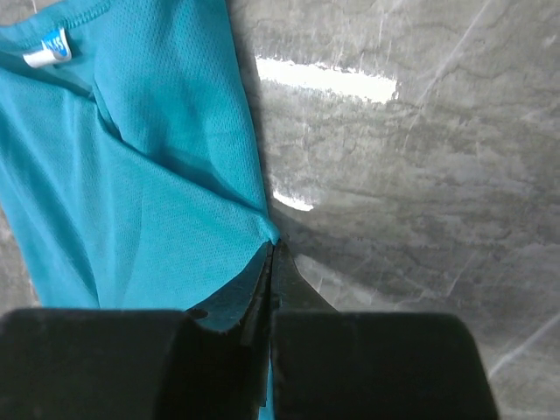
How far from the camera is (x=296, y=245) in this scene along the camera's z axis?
0.156 metres

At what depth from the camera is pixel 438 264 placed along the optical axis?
13.0 centimetres

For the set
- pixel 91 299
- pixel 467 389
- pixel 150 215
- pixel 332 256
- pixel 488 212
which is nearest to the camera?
pixel 467 389

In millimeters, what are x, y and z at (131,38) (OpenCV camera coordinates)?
(-59, -64, 129)

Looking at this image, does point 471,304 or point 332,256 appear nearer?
point 471,304

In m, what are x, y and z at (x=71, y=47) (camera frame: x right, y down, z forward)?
(-0.112, -0.084, 0.178)

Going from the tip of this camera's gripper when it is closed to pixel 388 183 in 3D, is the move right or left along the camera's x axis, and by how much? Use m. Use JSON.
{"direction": "right", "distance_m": 0.044}

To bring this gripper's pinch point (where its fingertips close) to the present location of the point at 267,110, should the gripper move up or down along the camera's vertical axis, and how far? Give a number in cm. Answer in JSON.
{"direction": "up", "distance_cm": 5.9}

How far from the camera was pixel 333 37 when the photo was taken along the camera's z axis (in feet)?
0.402

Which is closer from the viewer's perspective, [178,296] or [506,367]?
[506,367]

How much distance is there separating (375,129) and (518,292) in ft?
0.252

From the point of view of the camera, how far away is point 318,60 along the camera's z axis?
0.127 m

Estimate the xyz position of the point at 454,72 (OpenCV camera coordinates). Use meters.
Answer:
(0.054, -0.043, 0.109)

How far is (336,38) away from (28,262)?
264 millimetres

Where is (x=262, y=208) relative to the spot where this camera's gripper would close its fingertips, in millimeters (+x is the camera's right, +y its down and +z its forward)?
(-5, -18, 3)

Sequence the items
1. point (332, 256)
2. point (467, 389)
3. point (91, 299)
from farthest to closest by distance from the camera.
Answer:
point (91, 299) > point (332, 256) > point (467, 389)

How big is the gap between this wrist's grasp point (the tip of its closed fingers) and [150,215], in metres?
0.069

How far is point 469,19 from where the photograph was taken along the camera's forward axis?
0.339 feet

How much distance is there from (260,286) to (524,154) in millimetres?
92

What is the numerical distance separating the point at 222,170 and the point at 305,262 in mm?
56

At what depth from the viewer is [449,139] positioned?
116mm

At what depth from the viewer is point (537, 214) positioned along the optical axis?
0.110 metres

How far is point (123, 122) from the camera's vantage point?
150 mm

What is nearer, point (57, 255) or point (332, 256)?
point (332, 256)

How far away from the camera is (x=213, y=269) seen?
16.9cm

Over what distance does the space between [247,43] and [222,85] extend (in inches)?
0.81

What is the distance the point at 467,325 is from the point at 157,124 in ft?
0.497
